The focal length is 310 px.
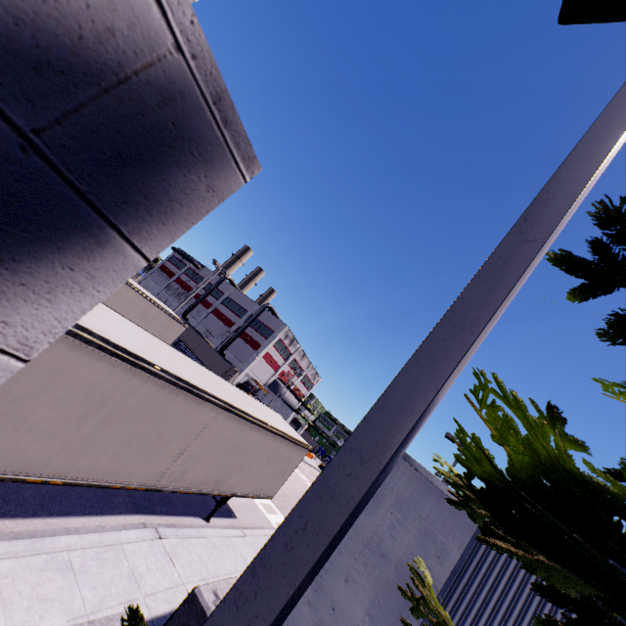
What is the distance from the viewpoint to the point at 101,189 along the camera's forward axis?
0.40 metres

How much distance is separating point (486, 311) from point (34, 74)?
5.08ft

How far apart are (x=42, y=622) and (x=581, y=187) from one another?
832 cm

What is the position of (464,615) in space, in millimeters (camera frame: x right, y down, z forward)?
(1389, 2783, 2877)

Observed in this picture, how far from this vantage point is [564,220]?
65.0 inches

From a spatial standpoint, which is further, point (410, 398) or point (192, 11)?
point (410, 398)

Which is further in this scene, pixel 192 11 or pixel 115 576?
pixel 115 576

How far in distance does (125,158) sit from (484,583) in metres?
4.19

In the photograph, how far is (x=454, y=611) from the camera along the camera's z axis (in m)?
2.91

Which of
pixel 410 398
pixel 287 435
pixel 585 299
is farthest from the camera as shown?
pixel 287 435

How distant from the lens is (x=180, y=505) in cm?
1080

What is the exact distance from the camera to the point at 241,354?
54656 millimetres

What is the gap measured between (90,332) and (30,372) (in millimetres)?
960

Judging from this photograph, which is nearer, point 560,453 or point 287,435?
point 560,453

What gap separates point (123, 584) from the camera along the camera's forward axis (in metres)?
6.27

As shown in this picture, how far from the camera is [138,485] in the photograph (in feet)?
25.1

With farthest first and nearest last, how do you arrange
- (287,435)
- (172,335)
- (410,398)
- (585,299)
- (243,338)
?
1. (243,338)
2. (172,335)
3. (287,435)
4. (410,398)
5. (585,299)

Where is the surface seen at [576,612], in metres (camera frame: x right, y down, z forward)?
(1.16, 1.32, 1.38)

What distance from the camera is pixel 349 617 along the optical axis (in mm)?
2908

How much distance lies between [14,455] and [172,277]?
7297 cm

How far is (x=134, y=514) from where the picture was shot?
855 cm

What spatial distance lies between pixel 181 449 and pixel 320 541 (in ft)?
27.4

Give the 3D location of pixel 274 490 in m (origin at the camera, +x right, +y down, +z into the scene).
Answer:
(-1.72, 7.89, 13.91)
